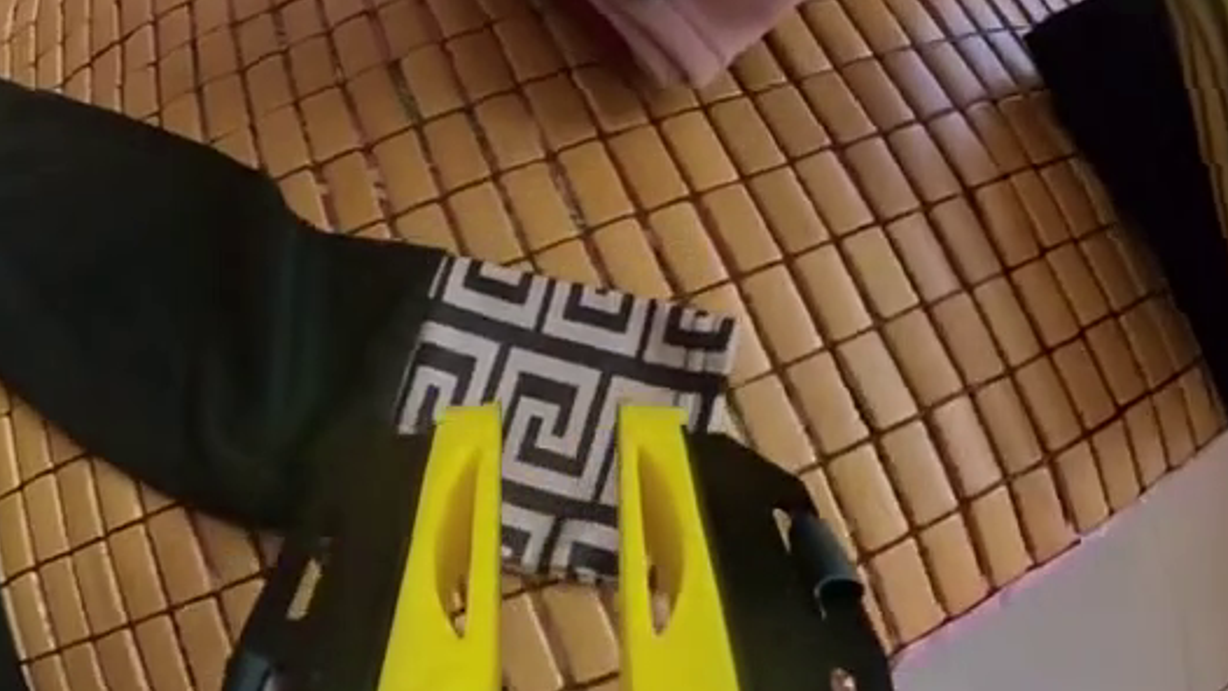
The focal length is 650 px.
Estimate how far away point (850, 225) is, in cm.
25.4
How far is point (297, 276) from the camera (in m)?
0.254
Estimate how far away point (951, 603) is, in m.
0.226
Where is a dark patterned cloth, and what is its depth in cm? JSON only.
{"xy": [561, 360], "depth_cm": 24.4}
